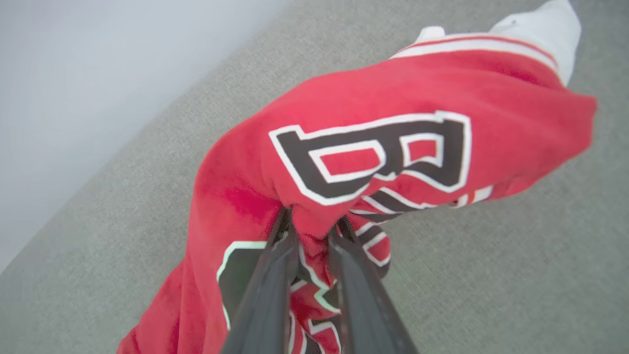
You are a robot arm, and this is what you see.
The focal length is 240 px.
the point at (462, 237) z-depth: 16.3 centimetres.
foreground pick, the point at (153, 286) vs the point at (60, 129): The point at (153, 286).
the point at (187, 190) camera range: 21.9 centimetres.
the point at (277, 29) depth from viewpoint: 24.7 centimetres.
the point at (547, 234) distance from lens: 15.4 centimetres.
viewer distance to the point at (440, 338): 15.3 centimetres.
